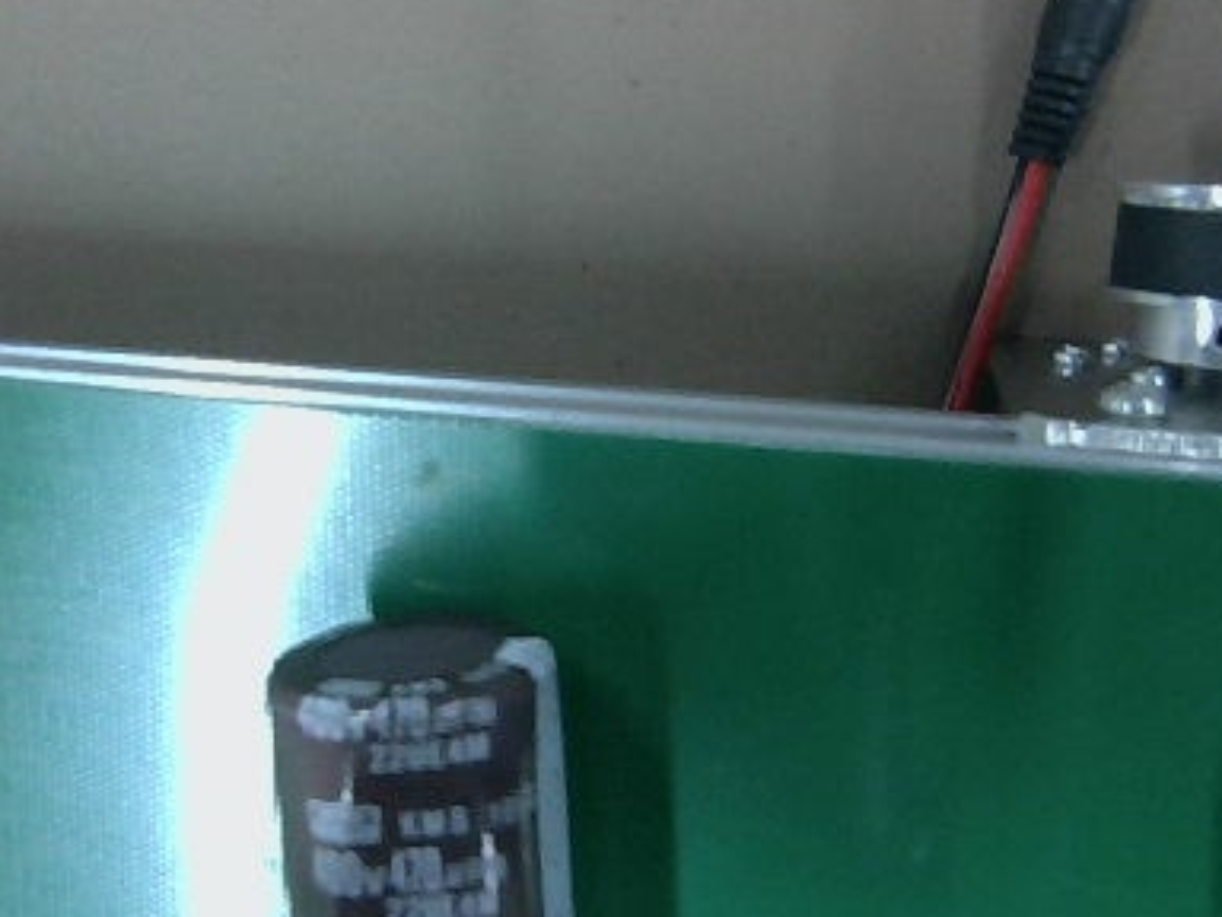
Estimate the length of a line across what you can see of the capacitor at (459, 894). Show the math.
Physical span ≈ 3.0 cm
Opposite edges: (290, 909), (569, 885)
Span in the image = √((569 − 290)² + (909 − 885)²) = 280 px
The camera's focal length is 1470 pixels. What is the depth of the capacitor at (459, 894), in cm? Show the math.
Distance from the camera = focal length × physical span ÷ span in the image = 1470 × 3.0 ÷ 280 = 15.8 cm
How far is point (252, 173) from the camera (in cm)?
23.2
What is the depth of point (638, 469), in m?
0.161
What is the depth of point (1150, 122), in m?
0.206
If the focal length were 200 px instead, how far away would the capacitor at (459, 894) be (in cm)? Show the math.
Distance from the camera = focal length × physical span ÷ span in the image = 200 × 3.0 ÷ 280 = 2.1 cm
